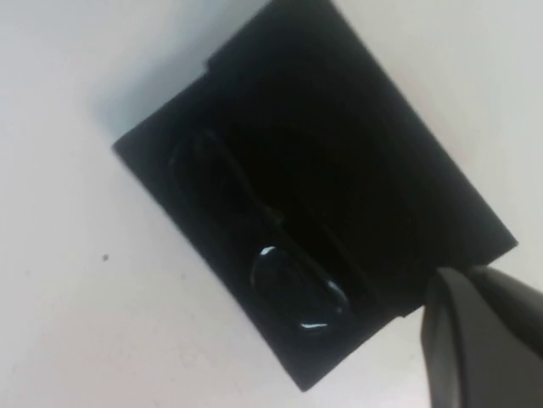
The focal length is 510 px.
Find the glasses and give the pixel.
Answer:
(293, 285)

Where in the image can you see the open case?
[356,153]

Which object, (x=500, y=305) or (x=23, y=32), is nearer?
(x=500, y=305)

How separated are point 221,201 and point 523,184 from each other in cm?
18.2

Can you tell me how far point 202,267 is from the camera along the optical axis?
1.027 ft

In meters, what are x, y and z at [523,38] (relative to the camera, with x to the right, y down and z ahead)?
(0.156, -0.109, 0.320)

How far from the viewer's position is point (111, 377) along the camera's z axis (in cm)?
31.1

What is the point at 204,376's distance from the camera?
0.313 m

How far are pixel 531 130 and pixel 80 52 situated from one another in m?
0.279

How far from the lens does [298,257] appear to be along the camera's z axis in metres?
0.281

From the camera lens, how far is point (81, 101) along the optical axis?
0.320 metres

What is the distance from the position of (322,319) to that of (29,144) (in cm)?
20.7

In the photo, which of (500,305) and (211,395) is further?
(211,395)

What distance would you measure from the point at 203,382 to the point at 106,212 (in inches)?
4.70

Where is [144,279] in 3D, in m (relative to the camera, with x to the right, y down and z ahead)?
(-0.076, 0.039, 0.311)

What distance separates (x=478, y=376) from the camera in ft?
0.239

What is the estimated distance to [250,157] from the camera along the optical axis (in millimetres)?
283

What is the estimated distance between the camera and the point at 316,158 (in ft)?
0.922

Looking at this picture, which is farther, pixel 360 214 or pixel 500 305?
pixel 360 214
